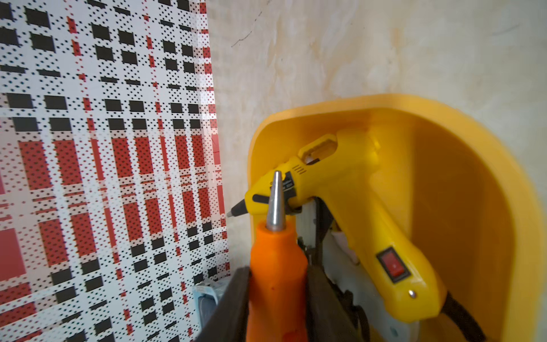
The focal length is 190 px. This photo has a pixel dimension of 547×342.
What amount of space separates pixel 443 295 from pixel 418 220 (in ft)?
0.14

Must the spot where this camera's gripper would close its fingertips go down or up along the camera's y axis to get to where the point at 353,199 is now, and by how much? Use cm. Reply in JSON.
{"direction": "up", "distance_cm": 3.2}

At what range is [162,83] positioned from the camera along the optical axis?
1.246ft

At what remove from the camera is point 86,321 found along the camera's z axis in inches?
12.99

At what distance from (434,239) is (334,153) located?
0.259ft

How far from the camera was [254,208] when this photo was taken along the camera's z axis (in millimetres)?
157

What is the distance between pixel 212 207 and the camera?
461mm

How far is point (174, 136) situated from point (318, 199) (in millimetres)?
363

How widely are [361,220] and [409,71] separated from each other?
9.2 cm

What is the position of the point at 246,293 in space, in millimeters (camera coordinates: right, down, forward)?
(-12, 47, 77)

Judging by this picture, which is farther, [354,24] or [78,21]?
[78,21]

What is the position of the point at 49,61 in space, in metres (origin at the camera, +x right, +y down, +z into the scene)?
(-0.340, -0.151, 0.288)

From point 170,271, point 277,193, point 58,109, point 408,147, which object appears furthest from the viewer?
point 170,271

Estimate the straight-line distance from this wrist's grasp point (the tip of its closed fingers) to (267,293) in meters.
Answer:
0.02

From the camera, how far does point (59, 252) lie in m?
0.30

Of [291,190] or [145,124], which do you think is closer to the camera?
[291,190]

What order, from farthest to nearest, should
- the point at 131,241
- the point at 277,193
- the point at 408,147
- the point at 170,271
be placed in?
the point at 170,271
the point at 131,241
the point at 408,147
the point at 277,193

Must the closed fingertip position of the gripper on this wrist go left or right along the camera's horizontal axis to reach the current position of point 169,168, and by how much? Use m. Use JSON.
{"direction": "left", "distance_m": 0.222}

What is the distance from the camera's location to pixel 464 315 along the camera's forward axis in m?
0.10

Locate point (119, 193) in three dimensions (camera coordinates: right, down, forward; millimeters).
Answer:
(-285, 41, 350)

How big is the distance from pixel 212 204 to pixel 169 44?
0.33 metres

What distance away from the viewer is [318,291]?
7.5cm

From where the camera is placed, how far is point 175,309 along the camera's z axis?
1.387 feet

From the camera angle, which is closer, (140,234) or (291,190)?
(291,190)

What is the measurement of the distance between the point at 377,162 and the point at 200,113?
397mm

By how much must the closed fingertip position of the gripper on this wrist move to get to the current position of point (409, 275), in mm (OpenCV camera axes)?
(70, 2, 5)

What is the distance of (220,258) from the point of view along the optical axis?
0.48m
